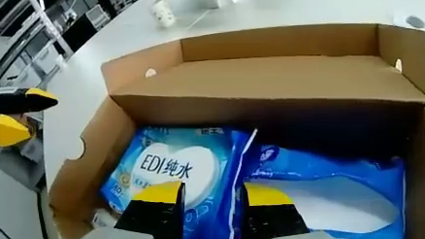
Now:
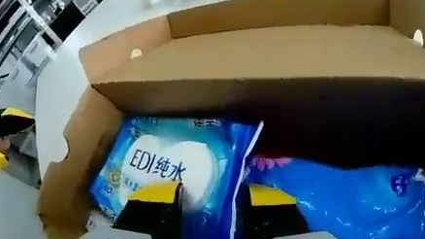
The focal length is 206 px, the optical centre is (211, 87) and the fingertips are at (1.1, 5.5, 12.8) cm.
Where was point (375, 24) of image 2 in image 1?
[365, 54]
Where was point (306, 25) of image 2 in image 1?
[304, 55]
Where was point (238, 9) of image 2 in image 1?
[245, 39]
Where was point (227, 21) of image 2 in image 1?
[235, 50]
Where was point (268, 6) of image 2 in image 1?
[272, 37]
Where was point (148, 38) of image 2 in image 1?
[162, 60]
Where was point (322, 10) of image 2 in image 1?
[319, 41]
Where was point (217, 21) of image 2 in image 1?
[226, 49]
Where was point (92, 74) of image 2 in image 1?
[111, 87]
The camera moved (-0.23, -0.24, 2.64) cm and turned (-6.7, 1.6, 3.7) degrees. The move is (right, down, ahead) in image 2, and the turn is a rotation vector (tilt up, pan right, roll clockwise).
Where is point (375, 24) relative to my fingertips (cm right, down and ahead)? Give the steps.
In image 1: (365, 54)
Lens distortion: too large to triangulate
Depth ≈ 17.9 cm
Right of the camera ≈ 19.6 cm
Down from the camera ≈ -7.5 cm
From the fingertips = (right, down, depth) - fingertips = (19.6, -7.5, 17.9) - (1.1, 5.5, 12.8) = (18.5, -13.0, 5.1) cm
Between the fingers? no
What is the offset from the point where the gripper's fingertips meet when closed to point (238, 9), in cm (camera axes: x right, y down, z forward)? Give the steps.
In image 1: (245, 39)
Lens distortion: small
Without the rotation = (245, 39) rotated by (6.7, -1.6, -3.7) degrees = (236, 11)
Shift in x = 236 - 238 = -2 px, too small to triangulate
Depth ≈ 25.4 cm
Right of the camera ≈ 3.5 cm
Down from the camera ≈ -10.2 cm
From the fingertips = (right, down, depth) - fingertips = (3.5, -10.2, 25.4) - (1.1, 5.5, 12.8) = (2.4, -15.7, 12.6) cm
Between the fingers? no
